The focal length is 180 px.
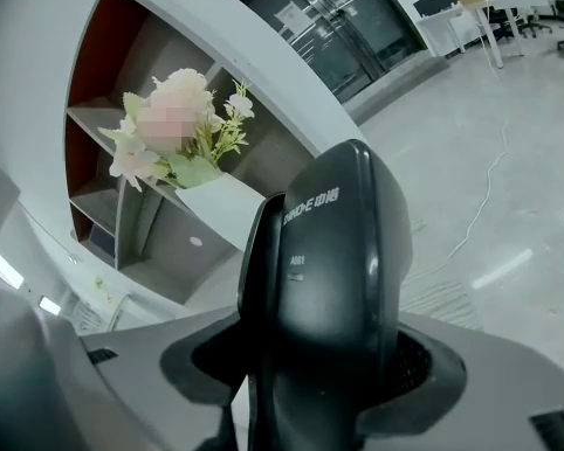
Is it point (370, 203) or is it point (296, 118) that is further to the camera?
point (296, 118)

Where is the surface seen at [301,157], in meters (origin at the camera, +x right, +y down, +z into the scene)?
(0.040, -0.151, 0.371)

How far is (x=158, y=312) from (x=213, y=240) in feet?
4.682

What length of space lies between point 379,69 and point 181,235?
3.418 m

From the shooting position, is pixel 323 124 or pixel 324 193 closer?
pixel 324 193

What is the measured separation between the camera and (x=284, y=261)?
9.6 cm

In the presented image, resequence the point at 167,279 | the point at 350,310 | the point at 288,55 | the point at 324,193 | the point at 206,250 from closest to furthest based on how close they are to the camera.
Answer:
the point at 350,310 < the point at 324,193 < the point at 288,55 < the point at 206,250 < the point at 167,279

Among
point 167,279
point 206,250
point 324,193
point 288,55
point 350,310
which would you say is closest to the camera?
point 350,310

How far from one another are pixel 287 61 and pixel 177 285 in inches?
36.60

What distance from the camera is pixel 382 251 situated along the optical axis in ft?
0.186

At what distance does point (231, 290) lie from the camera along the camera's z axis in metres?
0.446

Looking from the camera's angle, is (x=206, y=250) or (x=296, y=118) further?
(x=206, y=250)

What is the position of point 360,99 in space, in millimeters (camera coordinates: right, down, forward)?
(1254, -2129, 2360)

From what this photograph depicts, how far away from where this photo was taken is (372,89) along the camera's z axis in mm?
2166

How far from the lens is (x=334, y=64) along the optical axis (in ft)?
7.391

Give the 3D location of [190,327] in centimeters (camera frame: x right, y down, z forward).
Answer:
(-4.2, 4.5, 7.0)

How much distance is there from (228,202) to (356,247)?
162mm

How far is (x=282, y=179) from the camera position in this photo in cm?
41.7

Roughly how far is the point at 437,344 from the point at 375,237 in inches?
1.97

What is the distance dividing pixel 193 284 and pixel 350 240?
0.917 metres

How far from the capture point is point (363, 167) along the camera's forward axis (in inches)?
2.71

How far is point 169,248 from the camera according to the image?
0.691 meters

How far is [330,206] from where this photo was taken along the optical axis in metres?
0.078
